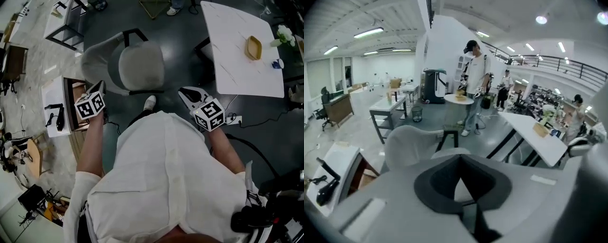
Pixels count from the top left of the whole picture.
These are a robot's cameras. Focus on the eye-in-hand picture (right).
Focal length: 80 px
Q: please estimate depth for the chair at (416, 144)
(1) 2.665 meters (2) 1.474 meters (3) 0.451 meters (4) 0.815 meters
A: 3
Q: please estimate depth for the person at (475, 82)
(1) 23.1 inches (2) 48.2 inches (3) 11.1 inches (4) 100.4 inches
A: 2
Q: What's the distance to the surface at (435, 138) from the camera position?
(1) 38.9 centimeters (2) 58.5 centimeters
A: 2
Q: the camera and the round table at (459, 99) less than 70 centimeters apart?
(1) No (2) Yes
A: 1
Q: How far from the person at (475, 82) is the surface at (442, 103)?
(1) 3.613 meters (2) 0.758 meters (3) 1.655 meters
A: 3
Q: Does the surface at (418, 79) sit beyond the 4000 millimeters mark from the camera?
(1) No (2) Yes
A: 1
